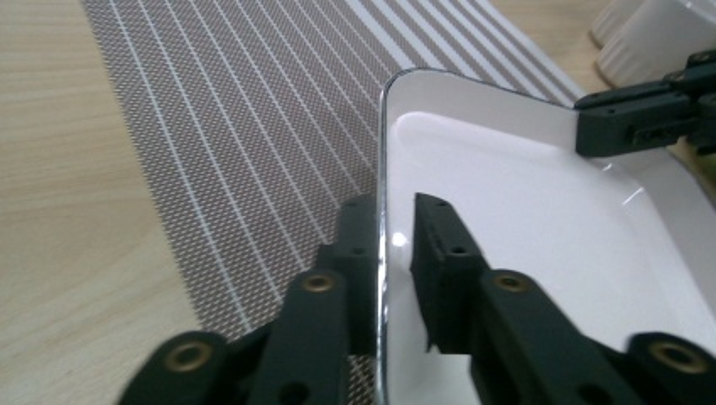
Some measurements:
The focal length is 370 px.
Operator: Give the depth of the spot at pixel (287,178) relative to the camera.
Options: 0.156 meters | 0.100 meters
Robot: 0.156 meters
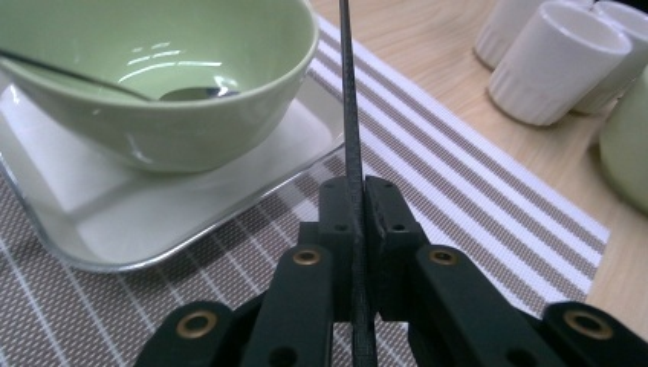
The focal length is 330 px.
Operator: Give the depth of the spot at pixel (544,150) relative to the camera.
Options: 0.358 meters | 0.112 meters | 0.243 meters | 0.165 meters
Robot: 0.243 meters
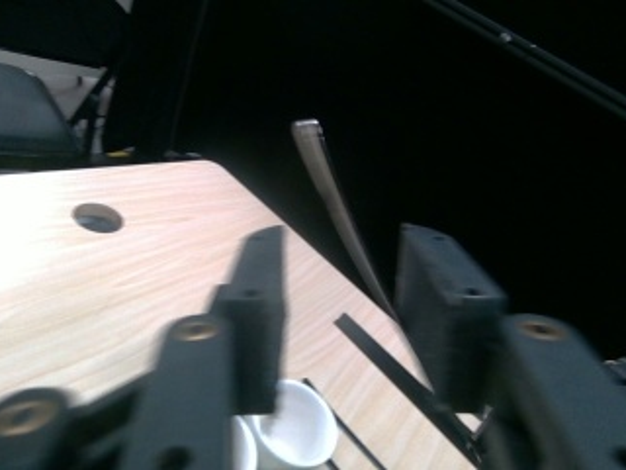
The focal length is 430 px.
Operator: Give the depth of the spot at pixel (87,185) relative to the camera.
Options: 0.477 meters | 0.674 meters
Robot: 0.477 meters
